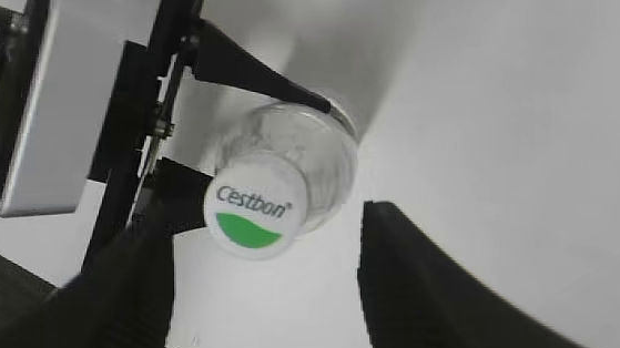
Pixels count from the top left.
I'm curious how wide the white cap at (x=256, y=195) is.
About 3.2 centimeters across.
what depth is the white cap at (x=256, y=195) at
Somewhere near 17.6 centimeters.
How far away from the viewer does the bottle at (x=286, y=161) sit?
18.2 centimeters.
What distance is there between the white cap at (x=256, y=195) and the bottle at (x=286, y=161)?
My estimate is 1.6 centimeters.
